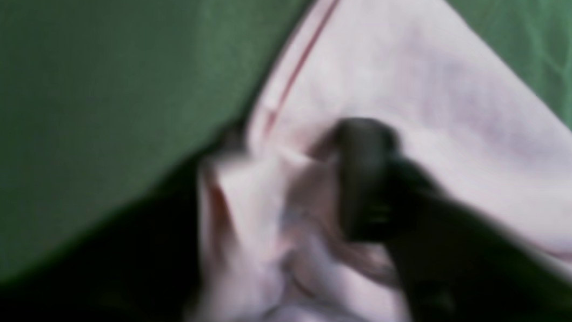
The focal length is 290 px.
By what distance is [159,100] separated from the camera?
0.114 metres

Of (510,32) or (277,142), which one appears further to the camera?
(510,32)

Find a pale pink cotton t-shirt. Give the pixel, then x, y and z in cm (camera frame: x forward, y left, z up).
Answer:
(424, 92), at (12.1, -5.8, 2.9)

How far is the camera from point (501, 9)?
13.4 cm

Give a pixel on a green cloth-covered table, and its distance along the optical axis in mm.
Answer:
(82, 92), 109 mm

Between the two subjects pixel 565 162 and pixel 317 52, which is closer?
pixel 317 52

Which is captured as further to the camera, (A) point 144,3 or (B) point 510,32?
(B) point 510,32

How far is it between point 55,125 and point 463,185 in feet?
0.557

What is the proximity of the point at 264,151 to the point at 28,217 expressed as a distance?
0.292ft

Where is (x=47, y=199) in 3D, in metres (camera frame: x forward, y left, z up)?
(0.111, 0.087, -0.014)

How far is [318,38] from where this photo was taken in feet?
0.372

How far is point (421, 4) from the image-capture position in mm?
117

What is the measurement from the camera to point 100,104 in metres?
0.111

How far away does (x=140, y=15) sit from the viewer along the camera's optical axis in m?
0.110

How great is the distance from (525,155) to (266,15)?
136mm

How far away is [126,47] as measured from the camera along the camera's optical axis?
0.110 metres

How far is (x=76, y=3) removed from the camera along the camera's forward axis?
0.106 metres

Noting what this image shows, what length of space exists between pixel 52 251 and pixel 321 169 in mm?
105

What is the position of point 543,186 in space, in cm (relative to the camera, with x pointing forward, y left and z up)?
(14.1, -12.9, -1.3)
